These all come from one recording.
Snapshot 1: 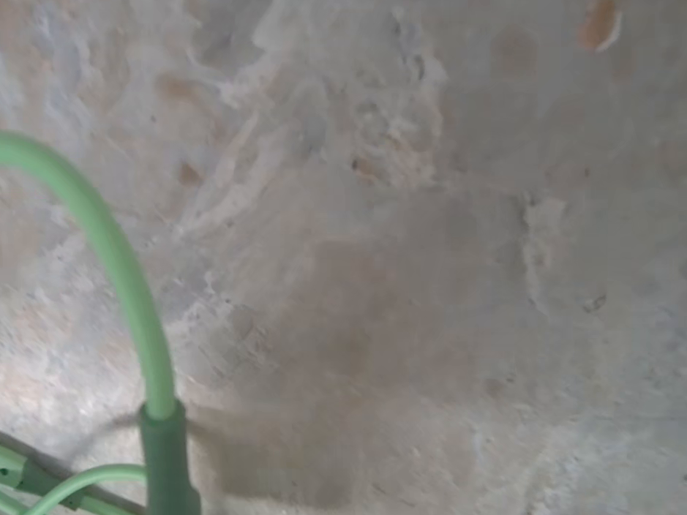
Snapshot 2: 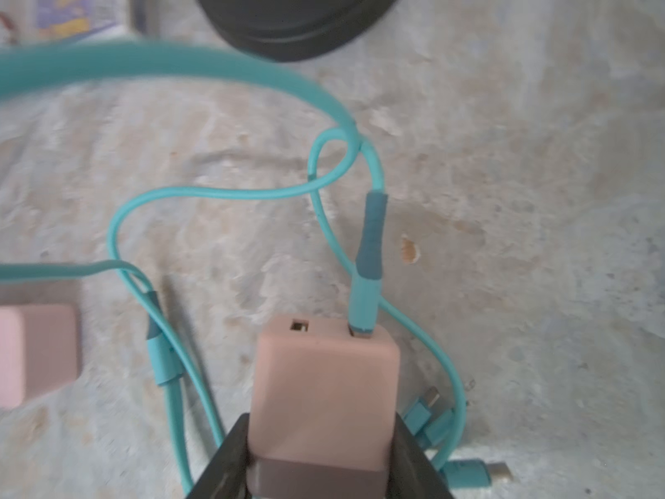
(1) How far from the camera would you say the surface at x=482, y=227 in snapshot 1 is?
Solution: 12.3 cm
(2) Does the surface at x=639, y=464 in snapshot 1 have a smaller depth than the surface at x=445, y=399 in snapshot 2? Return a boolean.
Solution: false
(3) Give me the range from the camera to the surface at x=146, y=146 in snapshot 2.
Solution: 14.4 cm
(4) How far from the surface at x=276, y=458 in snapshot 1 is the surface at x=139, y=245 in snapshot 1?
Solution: 6.5 cm
